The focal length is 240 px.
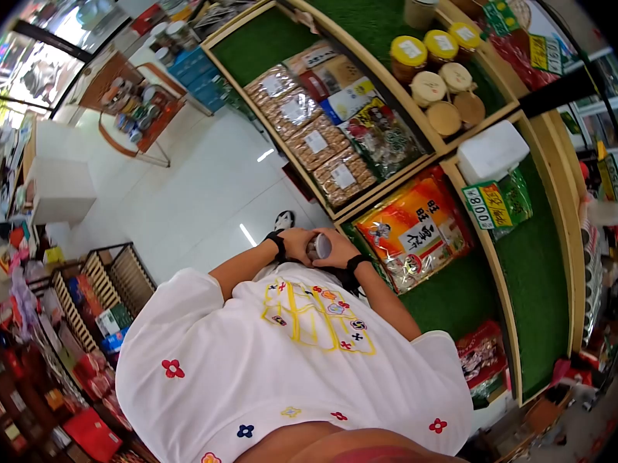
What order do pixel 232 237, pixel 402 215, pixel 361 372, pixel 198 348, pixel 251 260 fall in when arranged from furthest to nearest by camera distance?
pixel 232 237 → pixel 402 215 → pixel 251 260 → pixel 361 372 → pixel 198 348

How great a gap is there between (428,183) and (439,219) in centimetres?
14.3

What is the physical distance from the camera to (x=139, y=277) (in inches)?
62.92

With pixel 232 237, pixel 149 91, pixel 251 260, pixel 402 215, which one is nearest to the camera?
pixel 251 260

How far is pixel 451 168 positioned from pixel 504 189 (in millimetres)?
168

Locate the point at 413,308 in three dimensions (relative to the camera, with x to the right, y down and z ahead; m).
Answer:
(0.471, 0.340, 0.957)

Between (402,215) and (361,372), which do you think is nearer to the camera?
(361,372)

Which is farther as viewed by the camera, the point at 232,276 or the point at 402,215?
the point at 402,215

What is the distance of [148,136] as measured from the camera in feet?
3.675

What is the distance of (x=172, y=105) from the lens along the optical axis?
1.094m

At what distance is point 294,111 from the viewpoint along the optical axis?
2.870 ft

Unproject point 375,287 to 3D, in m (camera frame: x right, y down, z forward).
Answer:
(0.160, 0.133, 0.545)

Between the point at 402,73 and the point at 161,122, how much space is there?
132.8 centimetres

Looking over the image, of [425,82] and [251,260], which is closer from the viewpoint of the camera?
[425,82]

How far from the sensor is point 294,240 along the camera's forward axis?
641mm

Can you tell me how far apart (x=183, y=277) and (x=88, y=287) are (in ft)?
5.190

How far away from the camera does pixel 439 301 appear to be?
1.046 metres

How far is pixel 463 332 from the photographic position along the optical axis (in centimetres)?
96.0

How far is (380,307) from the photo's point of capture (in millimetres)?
520

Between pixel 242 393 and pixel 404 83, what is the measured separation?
2.135ft

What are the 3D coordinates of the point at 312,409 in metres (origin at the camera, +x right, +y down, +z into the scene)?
(0.004, 0.156, 0.167)

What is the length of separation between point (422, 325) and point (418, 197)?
1.879 feet

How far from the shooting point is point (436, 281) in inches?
46.22
